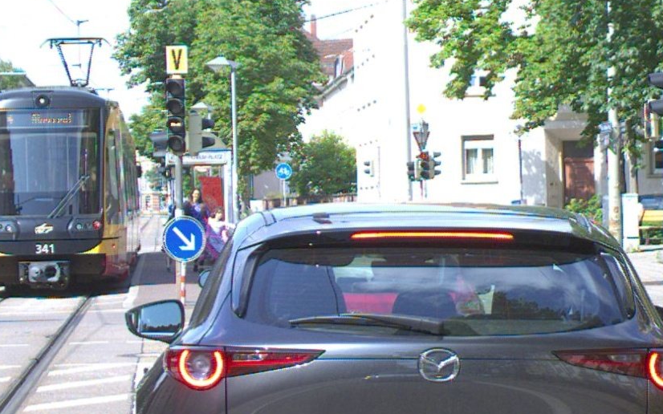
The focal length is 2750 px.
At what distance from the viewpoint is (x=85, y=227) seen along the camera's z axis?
44.8 meters

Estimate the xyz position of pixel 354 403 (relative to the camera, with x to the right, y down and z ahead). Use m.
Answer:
(0.06, 0.54, 7.67)

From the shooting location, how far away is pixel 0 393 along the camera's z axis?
71.2 feet

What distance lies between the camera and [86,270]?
44.5 m

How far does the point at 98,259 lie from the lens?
4565 centimetres

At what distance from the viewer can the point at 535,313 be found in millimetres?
8338

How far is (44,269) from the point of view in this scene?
45.6 m

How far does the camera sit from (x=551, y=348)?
25.4 ft

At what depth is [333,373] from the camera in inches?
297

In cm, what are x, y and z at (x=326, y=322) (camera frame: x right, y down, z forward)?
(-2, 35, 832)

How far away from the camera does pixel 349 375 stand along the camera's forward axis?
25.2ft
